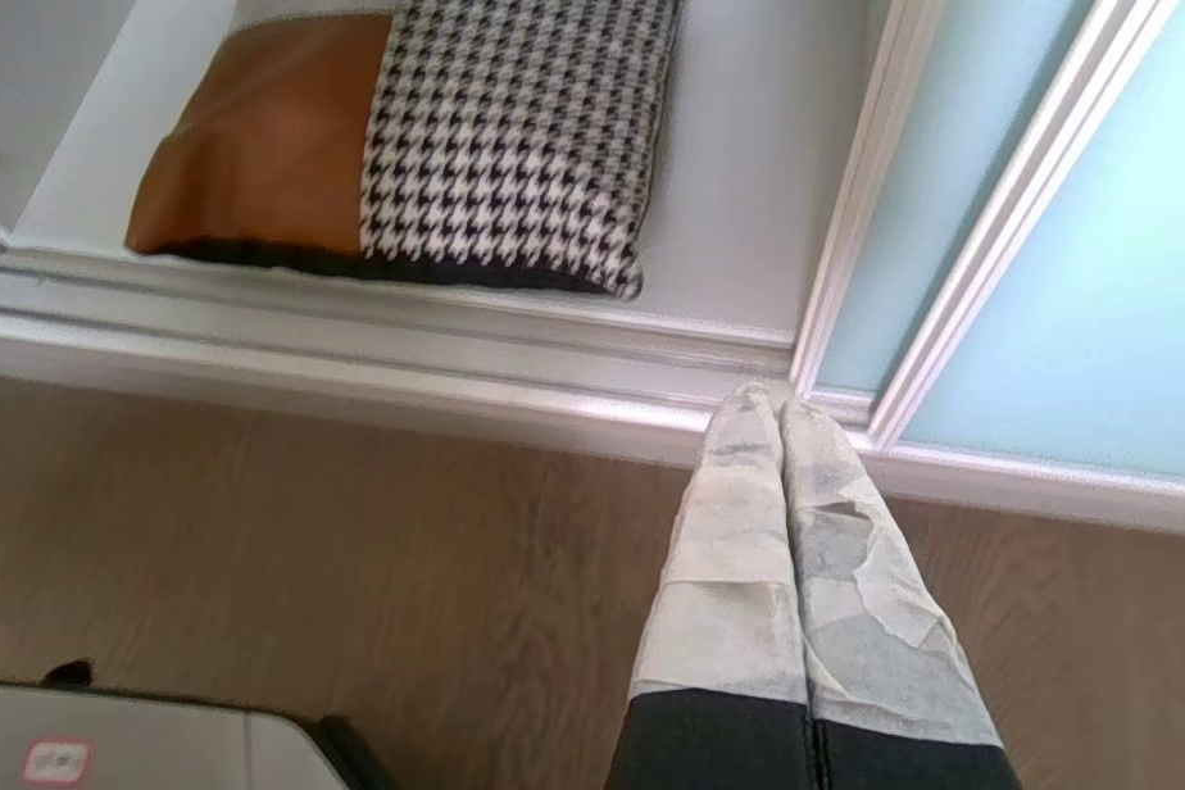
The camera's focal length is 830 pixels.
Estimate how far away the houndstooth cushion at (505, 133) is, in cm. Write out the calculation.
Physical size ≈ 22.8 cm
Edge pixels: (370, 120), (652, 149)
Apparent size = √((652 - 370)² + (149 - 120)²) = 283 px
Depth = focal length · physical size / apparent size = 830 · 22.8 / 283 = 66.9 cm
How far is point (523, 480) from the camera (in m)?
0.77
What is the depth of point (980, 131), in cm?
41.8
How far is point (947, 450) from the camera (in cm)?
70.6
